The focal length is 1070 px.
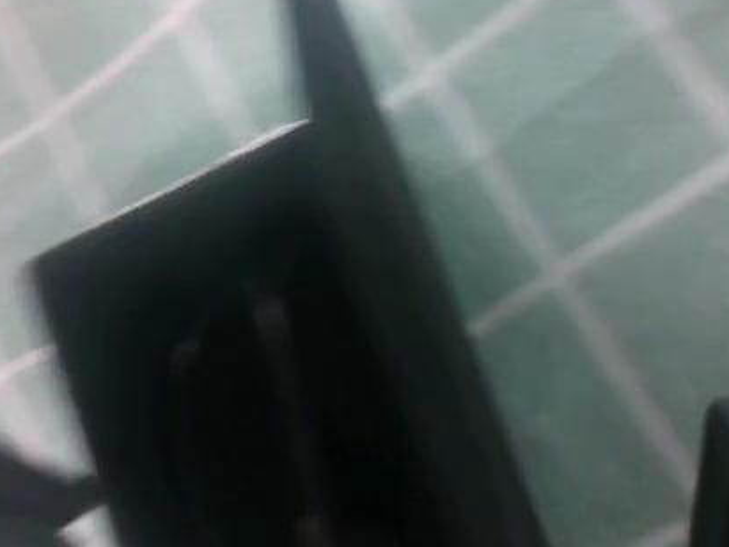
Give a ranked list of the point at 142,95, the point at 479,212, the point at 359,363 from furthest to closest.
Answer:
1. the point at 142,95
2. the point at 479,212
3. the point at 359,363

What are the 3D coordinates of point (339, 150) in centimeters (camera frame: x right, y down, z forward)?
(-0.4, -2.1, 18.4)

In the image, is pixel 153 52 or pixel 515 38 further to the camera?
pixel 153 52

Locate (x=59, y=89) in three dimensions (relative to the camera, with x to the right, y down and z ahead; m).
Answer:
(-0.077, -0.046, 0.274)

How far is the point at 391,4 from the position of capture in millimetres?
238

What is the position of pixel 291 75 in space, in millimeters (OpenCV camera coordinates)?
(-17, -45, 246)

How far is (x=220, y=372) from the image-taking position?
197 mm

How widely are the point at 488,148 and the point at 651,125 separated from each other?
3.3cm

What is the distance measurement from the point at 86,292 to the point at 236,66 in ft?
0.258

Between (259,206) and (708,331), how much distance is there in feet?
0.279

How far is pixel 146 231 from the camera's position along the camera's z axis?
0.624 ft

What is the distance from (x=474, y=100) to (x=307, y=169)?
0.183 ft

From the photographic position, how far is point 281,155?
18.3cm

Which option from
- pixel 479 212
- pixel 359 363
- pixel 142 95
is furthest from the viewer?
pixel 142 95

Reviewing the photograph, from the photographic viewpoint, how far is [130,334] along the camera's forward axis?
20.0 centimetres

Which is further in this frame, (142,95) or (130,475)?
(142,95)

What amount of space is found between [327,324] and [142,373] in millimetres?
38

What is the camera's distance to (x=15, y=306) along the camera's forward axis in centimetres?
26.5

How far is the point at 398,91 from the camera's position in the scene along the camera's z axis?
0.234m

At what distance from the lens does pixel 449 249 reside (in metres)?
0.221

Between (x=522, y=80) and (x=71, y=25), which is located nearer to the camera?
(x=522, y=80)

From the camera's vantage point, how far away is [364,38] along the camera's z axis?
239mm

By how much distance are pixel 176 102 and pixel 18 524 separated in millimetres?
114
